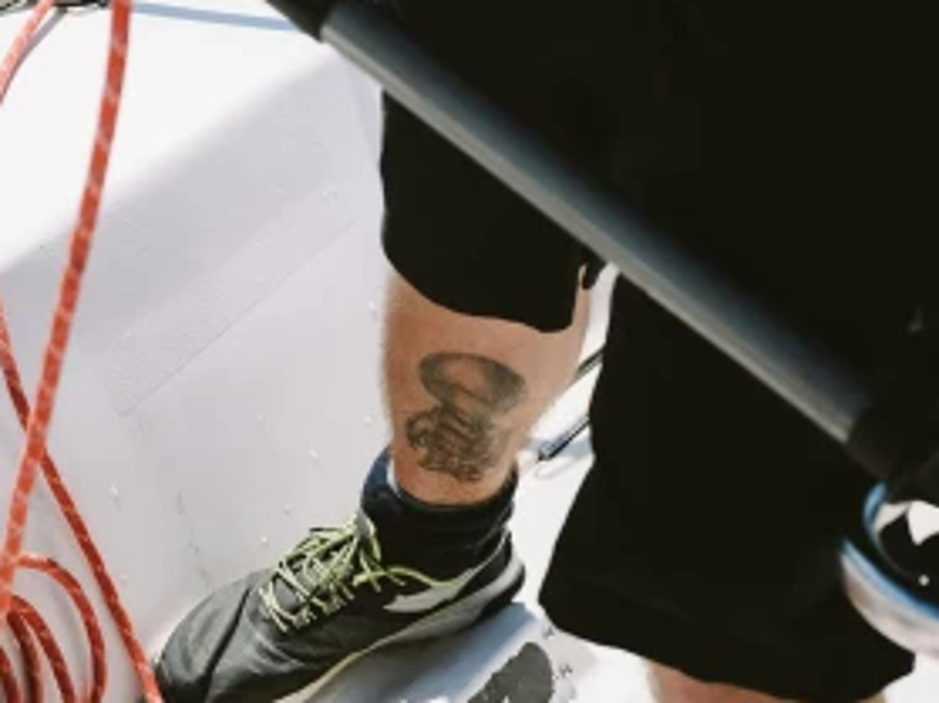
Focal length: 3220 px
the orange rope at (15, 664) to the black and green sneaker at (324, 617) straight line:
0.24 m
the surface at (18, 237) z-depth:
2.41 m
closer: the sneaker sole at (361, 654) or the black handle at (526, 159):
The black handle
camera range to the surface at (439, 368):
2.30 m
